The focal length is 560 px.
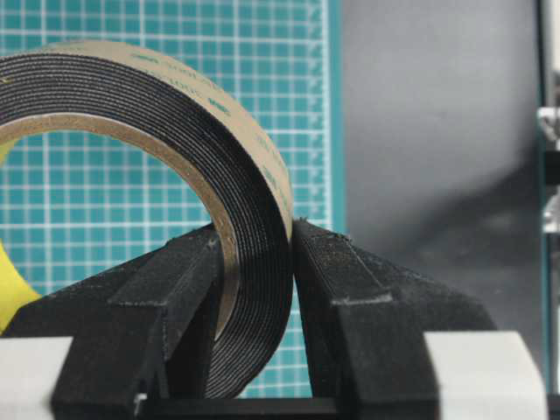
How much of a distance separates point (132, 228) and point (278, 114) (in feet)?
0.330

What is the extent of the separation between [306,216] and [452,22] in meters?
0.144

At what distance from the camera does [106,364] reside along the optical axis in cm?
7.5

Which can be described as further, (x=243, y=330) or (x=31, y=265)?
(x=31, y=265)

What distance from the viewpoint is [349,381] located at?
2.90 inches

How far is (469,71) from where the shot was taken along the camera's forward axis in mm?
326

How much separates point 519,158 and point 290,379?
18.6cm

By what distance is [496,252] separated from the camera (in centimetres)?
32.8

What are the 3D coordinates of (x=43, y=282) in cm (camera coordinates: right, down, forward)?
(-11.7, 3.9, 28.9)

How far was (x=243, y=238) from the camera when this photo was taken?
0.133 metres

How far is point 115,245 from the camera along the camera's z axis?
0.294 meters

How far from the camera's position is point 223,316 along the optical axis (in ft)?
0.464

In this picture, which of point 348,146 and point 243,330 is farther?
point 348,146

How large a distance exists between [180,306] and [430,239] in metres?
0.244

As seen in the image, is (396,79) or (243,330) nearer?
(243,330)

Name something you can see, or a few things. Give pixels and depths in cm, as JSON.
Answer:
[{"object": "foam", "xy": [220, 157], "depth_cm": 12.5}]

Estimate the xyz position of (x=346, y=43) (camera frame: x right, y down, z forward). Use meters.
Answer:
(0.043, -0.092, 0.315)

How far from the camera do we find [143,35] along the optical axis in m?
0.297
